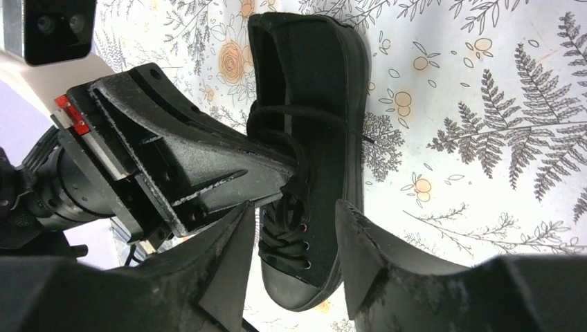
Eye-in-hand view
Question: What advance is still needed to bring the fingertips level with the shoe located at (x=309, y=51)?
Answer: 8.4 centimetres

